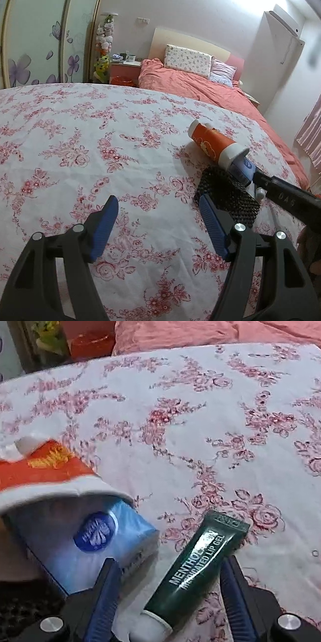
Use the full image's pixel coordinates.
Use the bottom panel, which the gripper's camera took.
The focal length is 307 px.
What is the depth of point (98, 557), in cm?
12.4
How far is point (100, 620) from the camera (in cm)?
8.5
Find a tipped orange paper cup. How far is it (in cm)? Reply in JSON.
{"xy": [25, 489], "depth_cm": 12.3}
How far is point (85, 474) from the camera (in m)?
0.150
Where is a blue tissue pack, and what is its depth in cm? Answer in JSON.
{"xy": [84, 544], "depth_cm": 12.8}
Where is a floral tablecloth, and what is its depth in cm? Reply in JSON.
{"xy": [297, 474], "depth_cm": 17.6}
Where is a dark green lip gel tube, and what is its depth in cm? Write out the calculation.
Location: (198, 568)
Edge pixels: (166, 574), (203, 598)
Size in pixels = sqrt((203 - 166)^2 + (598 - 574)^2) = 44 px
Actual size: about 1.9 cm
Depth = focal length * actual size / size in pixels = 307 * 1.9 / 44 = 13.3 cm
